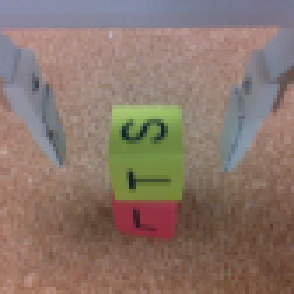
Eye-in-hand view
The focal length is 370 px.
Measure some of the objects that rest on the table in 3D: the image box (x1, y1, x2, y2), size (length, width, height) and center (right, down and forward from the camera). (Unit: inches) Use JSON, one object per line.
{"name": "red letter block", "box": [112, 196, 178, 238], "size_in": [1.3, 0.2, 1.4], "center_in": [0.0, 1.6, 8.1]}

